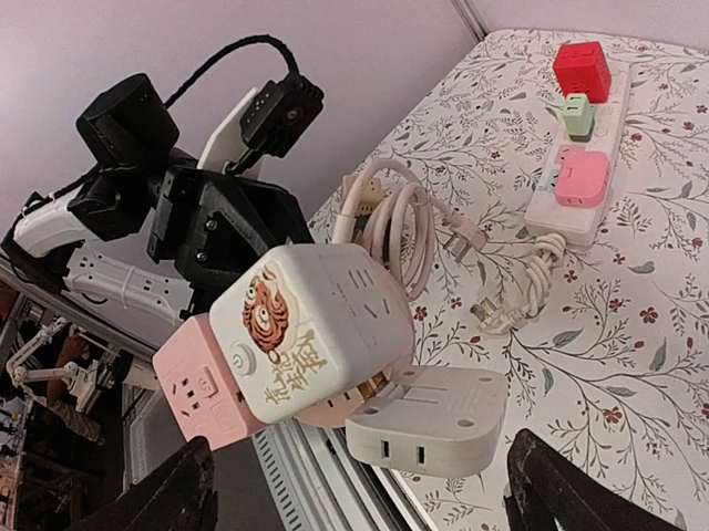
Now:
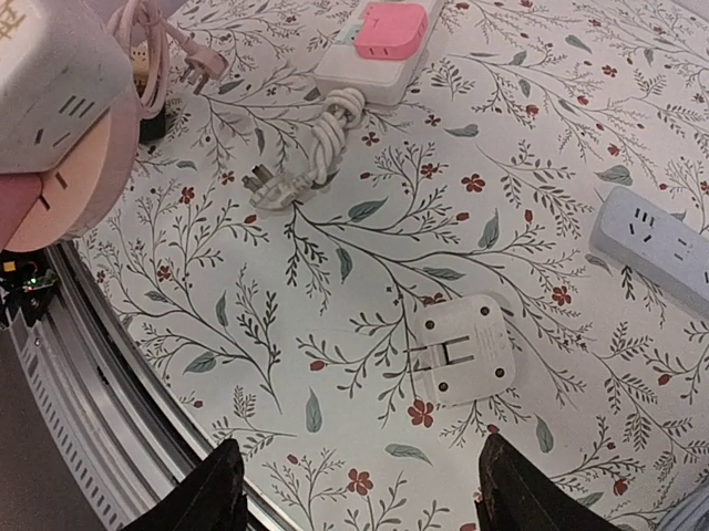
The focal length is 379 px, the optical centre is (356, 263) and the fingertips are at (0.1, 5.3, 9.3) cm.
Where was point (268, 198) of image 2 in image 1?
[492, 326]
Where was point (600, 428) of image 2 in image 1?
out of view
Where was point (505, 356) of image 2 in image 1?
[660, 459]
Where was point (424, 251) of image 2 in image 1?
[608, 373]
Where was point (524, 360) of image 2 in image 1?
[674, 463]
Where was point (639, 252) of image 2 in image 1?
out of view
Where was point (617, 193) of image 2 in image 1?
out of view
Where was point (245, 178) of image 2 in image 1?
[473, 308]
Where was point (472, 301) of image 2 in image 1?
[640, 414]
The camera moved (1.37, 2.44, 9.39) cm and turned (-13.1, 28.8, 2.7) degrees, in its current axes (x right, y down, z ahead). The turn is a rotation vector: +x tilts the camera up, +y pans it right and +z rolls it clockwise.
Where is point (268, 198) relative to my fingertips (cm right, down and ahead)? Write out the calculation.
In image 1: (492, 326)
Lens distortion: too large to triangulate
Estimated depth ≈ 28.1 cm
Right of the camera ≈ -6.7 cm
Down from the camera ≈ -5.0 cm
From the fingertips = (right, down, depth) − fingertips = (-6.7, -5.0, 28.1) − (0.1, 5.3, 9.3) = (-6.8, -10.3, 18.8) cm
If I closed now, would that point be between the fingertips? no
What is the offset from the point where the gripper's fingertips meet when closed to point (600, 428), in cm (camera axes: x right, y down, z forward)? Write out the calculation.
In image 1: out of view, so can't triangulate
Estimated depth ≈ 19.8 cm
Right of the camera ≈ 16.2 cm
Down from the camera ≈ 10.9 cm
From the fingertips = (right, down, depth) − fingertips = (16.2, 10.9, 19.8) − (0.1, 5.3, 9.3) = (16.1, 5.6, 10.5) cm
If I closed now, would that point be between the fingertips? no
